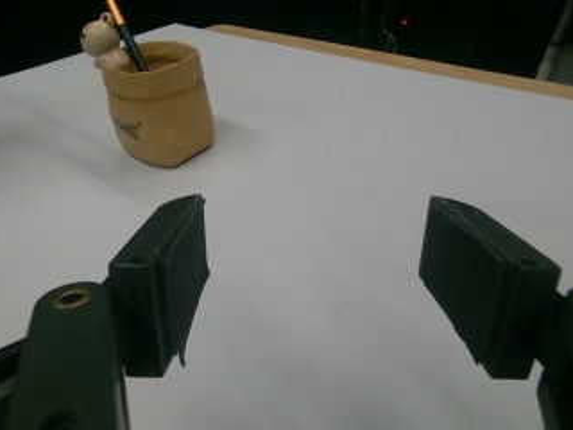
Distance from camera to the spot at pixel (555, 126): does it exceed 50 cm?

no

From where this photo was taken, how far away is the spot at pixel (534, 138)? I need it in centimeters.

30.8 cm

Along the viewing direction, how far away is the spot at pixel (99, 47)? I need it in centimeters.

27.4 cm

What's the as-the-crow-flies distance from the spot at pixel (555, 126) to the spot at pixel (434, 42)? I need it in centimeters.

149.9 cm

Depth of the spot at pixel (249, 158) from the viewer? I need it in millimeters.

313 mm

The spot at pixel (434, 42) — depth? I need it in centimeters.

161.4 cm

